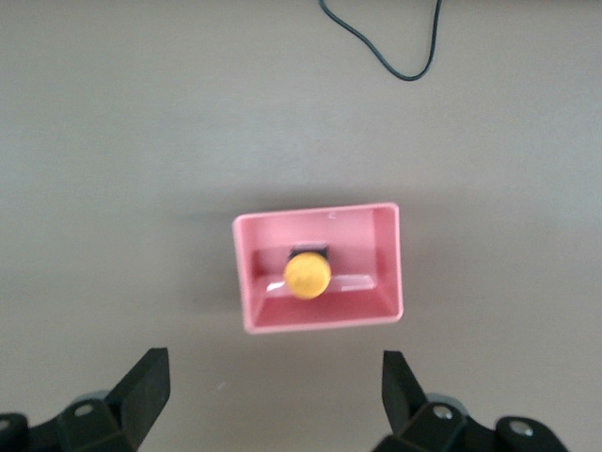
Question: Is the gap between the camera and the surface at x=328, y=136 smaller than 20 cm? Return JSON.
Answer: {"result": false}

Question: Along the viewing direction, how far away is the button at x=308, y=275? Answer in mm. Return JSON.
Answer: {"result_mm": 315}

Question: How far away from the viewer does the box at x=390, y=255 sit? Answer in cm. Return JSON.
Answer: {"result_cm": 35.2}

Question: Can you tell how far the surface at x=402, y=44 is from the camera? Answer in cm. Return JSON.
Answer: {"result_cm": 36.6}

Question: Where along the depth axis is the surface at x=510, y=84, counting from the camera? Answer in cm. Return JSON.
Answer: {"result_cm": 37.2}

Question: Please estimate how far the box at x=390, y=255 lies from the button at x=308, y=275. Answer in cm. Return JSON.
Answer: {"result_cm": 9.0}

